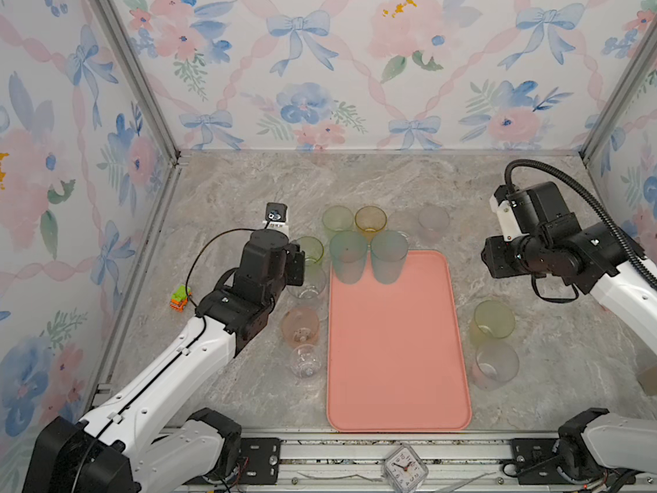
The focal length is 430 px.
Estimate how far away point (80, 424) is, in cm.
42.5
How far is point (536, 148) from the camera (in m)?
1.29
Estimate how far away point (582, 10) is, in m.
0.97
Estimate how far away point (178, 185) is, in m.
1.20
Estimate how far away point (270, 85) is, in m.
1.11
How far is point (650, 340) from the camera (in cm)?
47.7
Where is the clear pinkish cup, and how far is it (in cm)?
(495, 364), 84.5 cm
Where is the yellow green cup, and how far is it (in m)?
(487, 323), 0.910 m
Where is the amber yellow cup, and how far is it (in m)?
(372, 215), 1.027 m
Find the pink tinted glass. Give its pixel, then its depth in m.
(300, 327), 0.907 m
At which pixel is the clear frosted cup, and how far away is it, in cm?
(409, 228), 106.8 cm
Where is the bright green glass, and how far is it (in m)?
(312, 246), 0.965 m
